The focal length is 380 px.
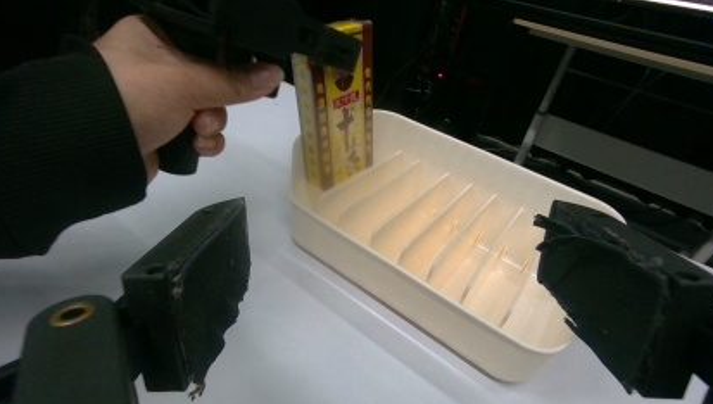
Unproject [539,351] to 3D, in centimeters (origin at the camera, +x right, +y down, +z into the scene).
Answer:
(10.7, 8.7, 21.7)

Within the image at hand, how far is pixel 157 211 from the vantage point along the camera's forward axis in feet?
1.096

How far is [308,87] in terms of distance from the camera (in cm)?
25.6

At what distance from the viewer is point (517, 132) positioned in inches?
77.79

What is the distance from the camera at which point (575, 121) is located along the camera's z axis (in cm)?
177.2

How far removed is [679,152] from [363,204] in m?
1.820

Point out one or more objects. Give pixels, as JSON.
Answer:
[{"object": "cream divided tray", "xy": [441, 282]}]

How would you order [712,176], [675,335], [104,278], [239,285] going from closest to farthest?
1. [675,335]
2. [239,285]
3. [104,278]
4. [712,176]

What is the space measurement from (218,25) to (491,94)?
1.640m

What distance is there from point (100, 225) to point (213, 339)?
0.971ft

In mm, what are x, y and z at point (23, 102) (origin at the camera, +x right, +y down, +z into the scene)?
(-137, -41, 153)

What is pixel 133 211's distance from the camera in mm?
329

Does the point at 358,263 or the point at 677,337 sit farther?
the point at 358,263

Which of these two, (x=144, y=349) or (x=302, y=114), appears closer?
(x=144, y=349)

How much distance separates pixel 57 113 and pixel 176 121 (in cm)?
4.9

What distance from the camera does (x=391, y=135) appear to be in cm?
37.2

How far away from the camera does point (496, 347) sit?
0.763 ft

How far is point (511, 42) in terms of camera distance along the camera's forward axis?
4.916 ft
